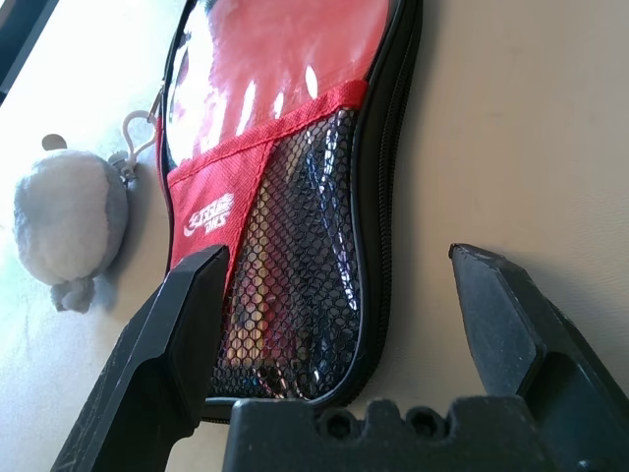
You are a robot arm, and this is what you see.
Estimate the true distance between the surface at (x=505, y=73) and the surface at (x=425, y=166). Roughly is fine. 4 centimetres
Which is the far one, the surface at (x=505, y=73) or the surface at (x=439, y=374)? the surface at (x=505, y=73)
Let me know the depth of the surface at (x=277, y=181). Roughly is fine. 17 centimetres
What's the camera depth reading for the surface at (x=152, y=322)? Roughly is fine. 8 centimetres
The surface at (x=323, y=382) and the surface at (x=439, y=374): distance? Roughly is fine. 4 centimetres
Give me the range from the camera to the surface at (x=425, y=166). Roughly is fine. 15 centimetres
